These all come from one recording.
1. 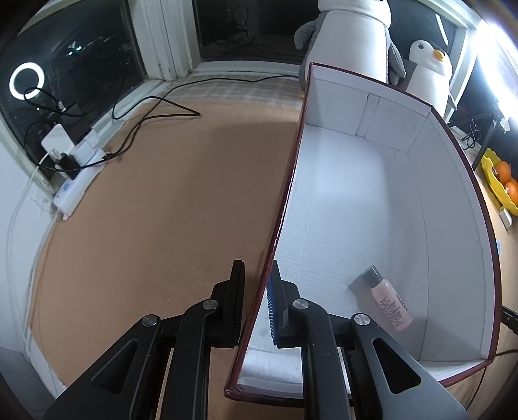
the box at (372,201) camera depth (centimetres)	20.4
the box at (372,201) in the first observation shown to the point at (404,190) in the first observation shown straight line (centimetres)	6.6
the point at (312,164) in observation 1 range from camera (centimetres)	23.1
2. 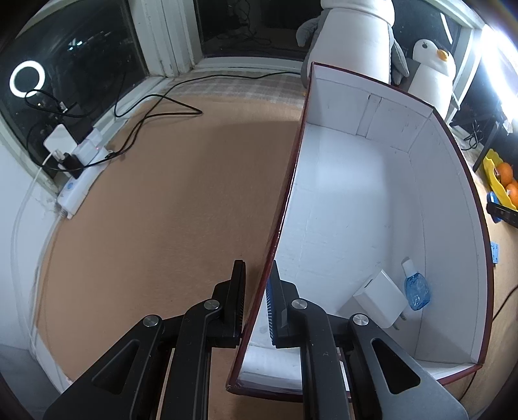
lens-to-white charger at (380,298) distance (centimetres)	13.7
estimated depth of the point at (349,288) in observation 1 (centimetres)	15.8
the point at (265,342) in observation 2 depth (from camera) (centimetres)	14.6
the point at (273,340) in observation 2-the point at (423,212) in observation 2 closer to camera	point at (273,340) in observation 2
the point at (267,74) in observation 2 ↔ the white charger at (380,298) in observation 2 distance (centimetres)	46.9
